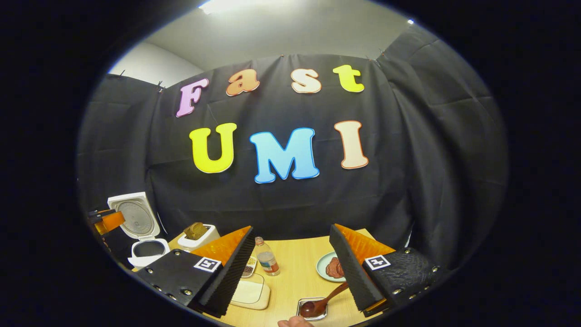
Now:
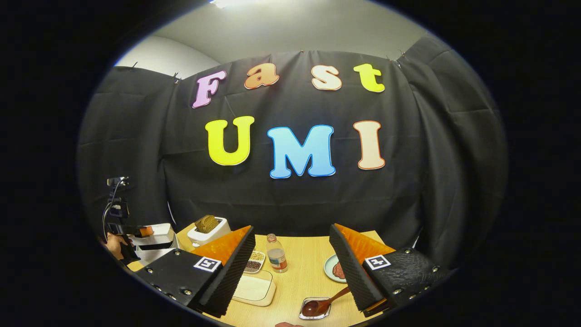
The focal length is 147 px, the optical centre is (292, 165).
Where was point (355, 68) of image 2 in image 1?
[334, 70]
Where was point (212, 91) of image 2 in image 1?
[195, 100]
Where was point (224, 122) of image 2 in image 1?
[207, 130]
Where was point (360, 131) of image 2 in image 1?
[341, 132]
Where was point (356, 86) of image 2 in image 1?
[336, 87]
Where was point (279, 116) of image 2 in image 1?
[261, 121]
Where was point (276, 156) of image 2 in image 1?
[260, 161]
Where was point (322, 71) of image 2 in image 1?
[302, 75]
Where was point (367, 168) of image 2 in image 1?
[351, 167]
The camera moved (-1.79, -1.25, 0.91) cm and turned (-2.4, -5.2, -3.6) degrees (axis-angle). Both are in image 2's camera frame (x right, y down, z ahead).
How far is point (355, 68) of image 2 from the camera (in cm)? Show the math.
Match in image 1: (334, 70)
Lens distortion: too large to triangulate
Depth ≈ 74.9 cm
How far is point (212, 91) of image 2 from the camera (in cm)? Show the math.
Match in image 1: (195, 100)
Lens distortion: too large to triangulate
Depth ≈ 79.9 cm
